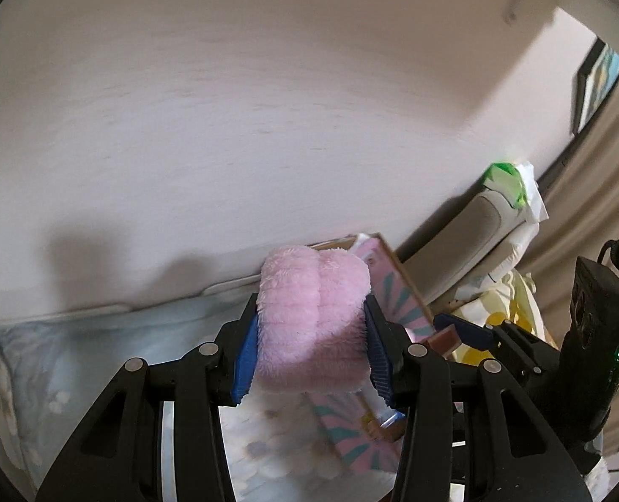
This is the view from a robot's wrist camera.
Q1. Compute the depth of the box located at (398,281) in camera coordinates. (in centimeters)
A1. 39.4 centimeters

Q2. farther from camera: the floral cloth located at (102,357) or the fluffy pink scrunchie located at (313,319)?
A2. the floral cloth

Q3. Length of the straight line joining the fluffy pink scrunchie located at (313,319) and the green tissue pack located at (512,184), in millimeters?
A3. 562 millimeters

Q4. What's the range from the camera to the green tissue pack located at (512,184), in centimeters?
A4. 42.2 centimeters

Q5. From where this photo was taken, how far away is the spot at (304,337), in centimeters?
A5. 10.5 centimeters

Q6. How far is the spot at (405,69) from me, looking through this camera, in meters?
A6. 0.161 meters

